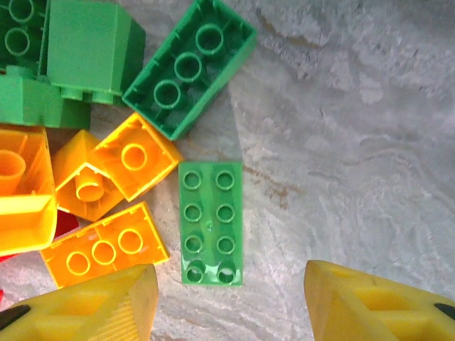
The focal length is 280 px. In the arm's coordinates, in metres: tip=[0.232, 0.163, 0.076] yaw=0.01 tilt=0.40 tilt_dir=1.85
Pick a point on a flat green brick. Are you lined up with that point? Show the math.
Flat green brick: at (210, 222)
Going straight down, the gripper lands at: (241, 237)
Error right in the image ~ -0.015 m
Error up in the image ~ 0.007 m
Image right, in the arm's axes = (cos(yaw), sin(yaw)) = (cos(0.01), sin(0.01)) = (1.000, 0.010)
Image up, in the arm's axes = (-sin(yaw), cos(yaw)) = (-0.010, 1.000)
Move = error right * image right + error up * image up = -0.015 * (1.000, 0.010) + 0.007 * (-0.010, 1.000) = (-0.015, 0.007) m
New position = tip + move = (0.232, 0.163) + (-0.015, 0.007) = (0.217, 0.170) m
Distance to move = sqrt((-0.015)**2 + 0.007**2) = 0.017 m
Lined up (within 0.02 m)? 0.017 < 0.02, so yes
